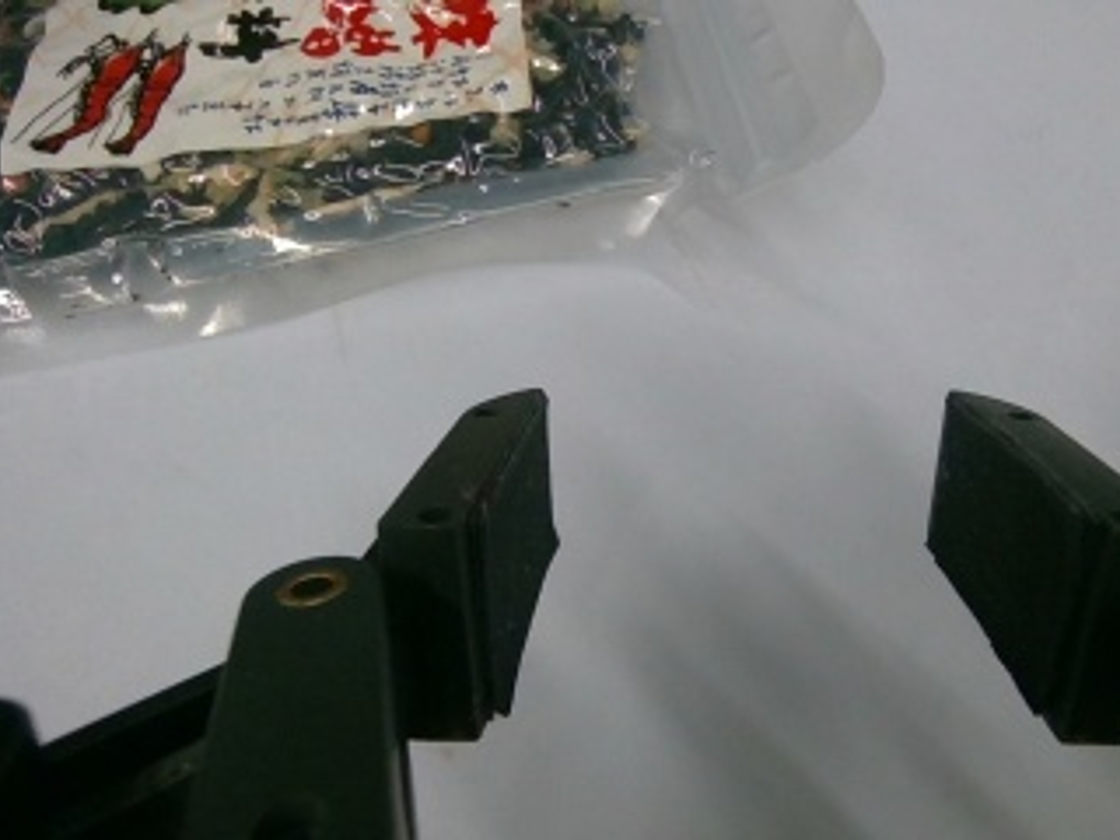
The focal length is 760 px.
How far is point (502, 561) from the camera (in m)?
0.08
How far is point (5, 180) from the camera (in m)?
0.17
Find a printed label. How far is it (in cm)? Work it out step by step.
Location: (162, 78)
Opposite edges: (21, 88), (528, 58)
Apparent span = sqrt((528 - 21)^2 + (88 - 58)^2) = 508 px
True span ≈ 11.9 cm
Depth = focal length * true span / apparent span = 760 * 11.9 / 508 = 17.8 cm
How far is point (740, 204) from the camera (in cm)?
17.7
